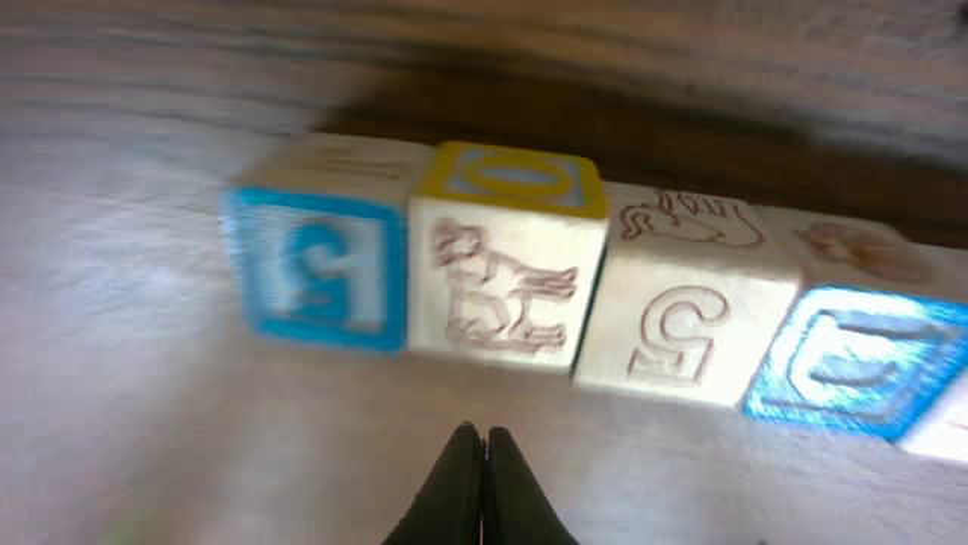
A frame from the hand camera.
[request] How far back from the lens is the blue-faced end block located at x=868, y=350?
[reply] 7.5 centimeters
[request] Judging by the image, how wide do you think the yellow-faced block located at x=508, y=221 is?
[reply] 2.8 centimeters
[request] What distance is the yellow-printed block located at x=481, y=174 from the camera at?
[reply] 7.9 centimeters
